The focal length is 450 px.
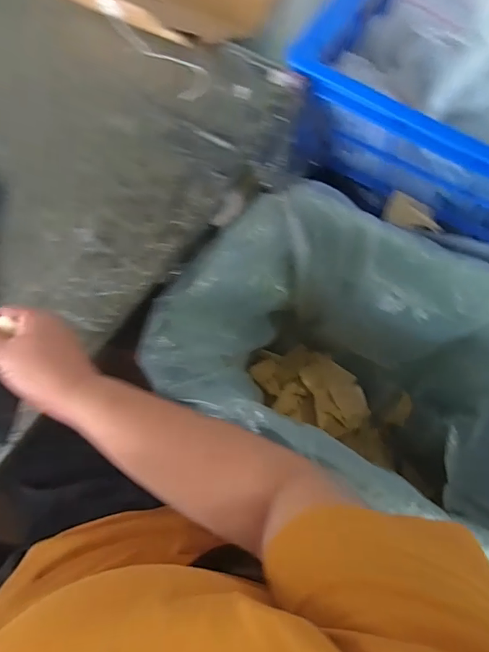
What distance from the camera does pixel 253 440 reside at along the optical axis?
1.190ft

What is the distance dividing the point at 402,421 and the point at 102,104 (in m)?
0.695

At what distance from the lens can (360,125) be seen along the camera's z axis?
0.605 m

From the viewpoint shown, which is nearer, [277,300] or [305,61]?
[305,61]

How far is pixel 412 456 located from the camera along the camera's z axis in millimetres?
810

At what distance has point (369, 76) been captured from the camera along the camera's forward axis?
0.702 m

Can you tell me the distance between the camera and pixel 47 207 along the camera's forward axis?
0.572 m

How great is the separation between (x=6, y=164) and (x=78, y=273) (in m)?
0.178

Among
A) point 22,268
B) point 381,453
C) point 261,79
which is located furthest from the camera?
point 381,453

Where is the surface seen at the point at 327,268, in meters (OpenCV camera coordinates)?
(0.135, -0.088, 0.704)

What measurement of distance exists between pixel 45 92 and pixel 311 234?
38.3cm

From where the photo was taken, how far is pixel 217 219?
2.028 feet

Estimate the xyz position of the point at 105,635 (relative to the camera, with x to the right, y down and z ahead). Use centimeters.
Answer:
(-6.4, 14.6, 20.9)

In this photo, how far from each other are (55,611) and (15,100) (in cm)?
60.3

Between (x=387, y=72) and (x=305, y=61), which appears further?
(x=387, y=72)

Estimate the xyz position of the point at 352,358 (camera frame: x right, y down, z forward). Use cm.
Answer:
(23.5, 7.1, 92.8)

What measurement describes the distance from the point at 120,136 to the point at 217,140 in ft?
0.429

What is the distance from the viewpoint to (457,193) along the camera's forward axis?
598 mm

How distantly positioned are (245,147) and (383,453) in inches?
24.53

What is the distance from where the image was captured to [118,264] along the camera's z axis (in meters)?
0.526

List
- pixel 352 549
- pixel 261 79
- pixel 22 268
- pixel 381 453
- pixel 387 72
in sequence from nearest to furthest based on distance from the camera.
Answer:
1. pixel 352 549
2. pixel 22 268
3. pixel 261 79
4. pixel 387 72
5. pixel 381 453

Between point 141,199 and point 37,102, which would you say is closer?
point 141,199

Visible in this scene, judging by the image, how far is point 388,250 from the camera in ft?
1.977
